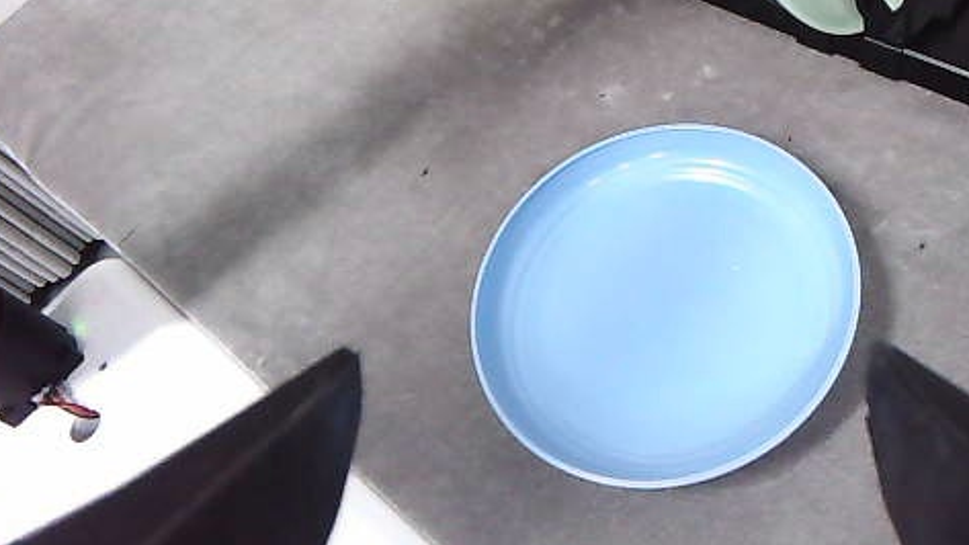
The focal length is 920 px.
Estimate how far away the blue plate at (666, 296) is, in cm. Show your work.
Actual size ≈ 19.4 cm
Edge pixels: (474, 306), (857, 306)
Apparent size = 857 − 474 = 383 px
Distance from the camera = focal length × actual size ÷ apparent size = 920 × 19.4 ÷ 383 = 46.6 cm
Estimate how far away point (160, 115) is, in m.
0.685
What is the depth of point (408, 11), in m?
0.678
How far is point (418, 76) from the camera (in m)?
0.634
